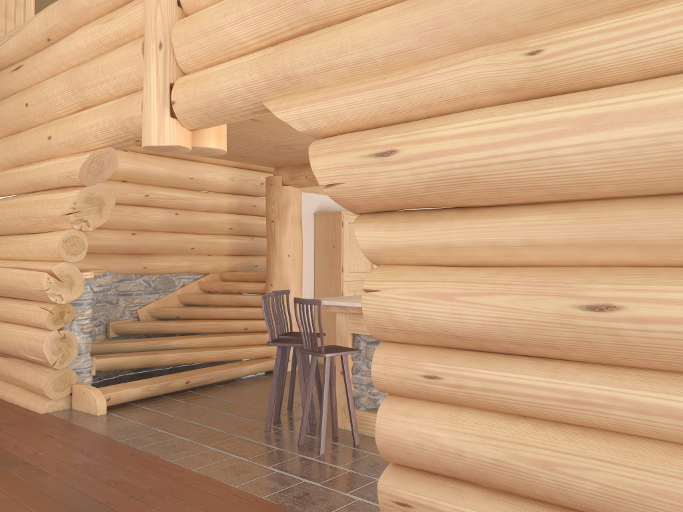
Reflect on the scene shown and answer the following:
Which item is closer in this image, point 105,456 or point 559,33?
point 559,33

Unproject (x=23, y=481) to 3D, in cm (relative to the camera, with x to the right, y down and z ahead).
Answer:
(-236, 168, 440)

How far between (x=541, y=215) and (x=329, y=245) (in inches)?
255

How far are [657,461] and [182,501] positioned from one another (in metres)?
2.99

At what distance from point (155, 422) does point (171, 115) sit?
308 centimetres

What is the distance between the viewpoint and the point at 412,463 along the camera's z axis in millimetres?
3294

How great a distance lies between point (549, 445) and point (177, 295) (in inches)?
283

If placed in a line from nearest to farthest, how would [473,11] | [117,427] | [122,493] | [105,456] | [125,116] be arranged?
[473,11], [122,493], [105,456], [125,116], [117,427]

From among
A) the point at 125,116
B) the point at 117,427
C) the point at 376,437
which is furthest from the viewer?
the point at 117,427

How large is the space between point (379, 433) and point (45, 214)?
4947mm

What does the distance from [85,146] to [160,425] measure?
2.90 meters

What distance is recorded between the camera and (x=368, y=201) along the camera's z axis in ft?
11.5

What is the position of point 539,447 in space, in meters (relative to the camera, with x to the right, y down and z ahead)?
(0.93, 0.90, 2.78)

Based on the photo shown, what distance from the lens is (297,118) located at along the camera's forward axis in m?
3.93

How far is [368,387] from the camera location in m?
5.70

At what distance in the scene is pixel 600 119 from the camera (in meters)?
2.58

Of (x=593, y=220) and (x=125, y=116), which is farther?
(x=125, y=116)

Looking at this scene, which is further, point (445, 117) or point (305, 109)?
point (305, 109)

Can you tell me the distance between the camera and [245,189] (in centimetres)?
993

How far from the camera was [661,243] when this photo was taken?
8.35 feet

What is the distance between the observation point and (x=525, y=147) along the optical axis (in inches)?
109

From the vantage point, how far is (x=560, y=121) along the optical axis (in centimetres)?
270

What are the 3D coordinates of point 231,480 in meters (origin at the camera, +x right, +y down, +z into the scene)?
(-0.82, 1.68, 4.44)
